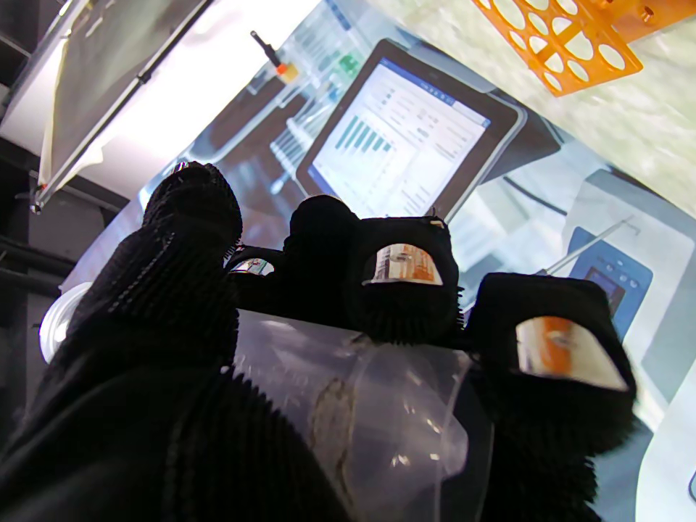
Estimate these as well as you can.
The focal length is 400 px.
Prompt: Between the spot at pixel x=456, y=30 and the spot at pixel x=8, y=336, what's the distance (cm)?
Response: They're about 320.6 centimetres apart.

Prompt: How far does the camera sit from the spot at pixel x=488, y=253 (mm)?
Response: 637 millimetres, roughly.

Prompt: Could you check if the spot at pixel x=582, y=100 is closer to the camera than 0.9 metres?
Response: Yep

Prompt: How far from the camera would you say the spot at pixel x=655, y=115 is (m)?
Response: Looks like 0.336 metres.

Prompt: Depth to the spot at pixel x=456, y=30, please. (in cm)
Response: It's 55.5 centimetres away.

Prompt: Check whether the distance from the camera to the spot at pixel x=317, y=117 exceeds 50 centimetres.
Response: Yep

